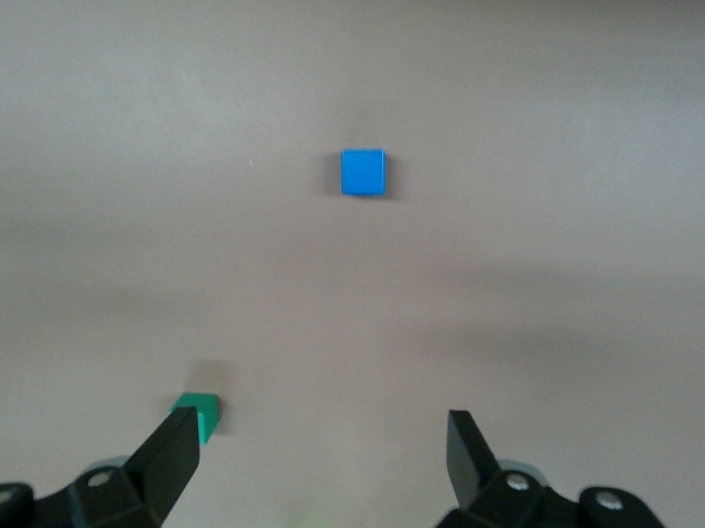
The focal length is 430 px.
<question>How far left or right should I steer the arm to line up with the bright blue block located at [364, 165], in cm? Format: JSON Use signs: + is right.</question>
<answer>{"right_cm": 2.4}</answer>
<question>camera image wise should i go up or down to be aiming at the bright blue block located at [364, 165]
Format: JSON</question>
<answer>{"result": "up"}</answer>
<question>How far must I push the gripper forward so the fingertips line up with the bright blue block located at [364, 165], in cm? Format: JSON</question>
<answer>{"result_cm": 33.8}</answer>
